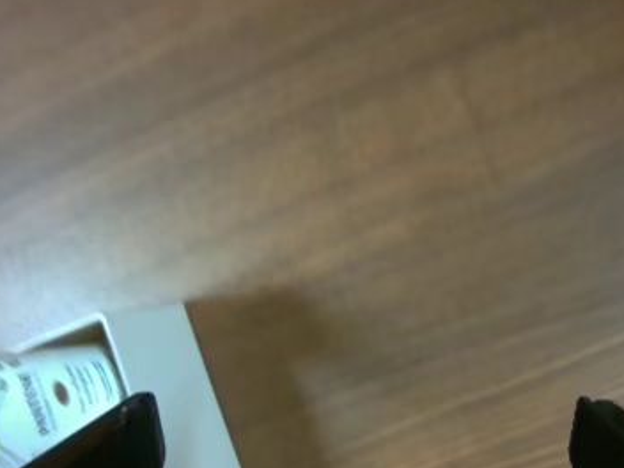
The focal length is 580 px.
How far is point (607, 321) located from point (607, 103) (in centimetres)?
15.0

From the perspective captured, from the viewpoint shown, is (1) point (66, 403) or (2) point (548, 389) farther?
(2) point (548, 389)

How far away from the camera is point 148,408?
0.09m

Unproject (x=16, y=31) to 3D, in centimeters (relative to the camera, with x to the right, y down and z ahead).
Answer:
(-23.7, -16.5, 48.9)

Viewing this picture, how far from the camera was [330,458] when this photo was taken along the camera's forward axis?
1.333 feet

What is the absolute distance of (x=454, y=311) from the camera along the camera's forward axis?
391 mm

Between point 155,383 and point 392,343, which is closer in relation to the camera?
point 155,383

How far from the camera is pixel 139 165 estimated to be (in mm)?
456

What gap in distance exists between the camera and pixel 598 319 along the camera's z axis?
36.7 centimetres

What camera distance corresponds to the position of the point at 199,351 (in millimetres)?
431

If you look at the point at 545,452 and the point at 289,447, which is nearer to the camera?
the point at 545,452

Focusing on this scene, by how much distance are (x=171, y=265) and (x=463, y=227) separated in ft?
0.71

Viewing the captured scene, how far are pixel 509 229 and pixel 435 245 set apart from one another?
0.05m

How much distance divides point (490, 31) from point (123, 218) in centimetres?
30.7

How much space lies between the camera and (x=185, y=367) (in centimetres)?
40.1

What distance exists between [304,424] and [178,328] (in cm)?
11.0

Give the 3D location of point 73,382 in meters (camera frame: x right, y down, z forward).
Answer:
(-0.124, 0.078, 0.322)

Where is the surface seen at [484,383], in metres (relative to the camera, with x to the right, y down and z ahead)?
(0.118, 0.102, 0.383)

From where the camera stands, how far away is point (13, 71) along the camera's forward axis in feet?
1.60

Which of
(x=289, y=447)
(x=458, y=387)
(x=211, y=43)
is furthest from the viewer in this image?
(x=211, y=43)

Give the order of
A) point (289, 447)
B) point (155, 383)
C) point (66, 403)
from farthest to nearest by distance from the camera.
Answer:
point (289, 447) > point (155, 383) > point (66, 403)

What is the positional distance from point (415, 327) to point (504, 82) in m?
0.18

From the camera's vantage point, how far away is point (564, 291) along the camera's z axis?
37.3 centimetres
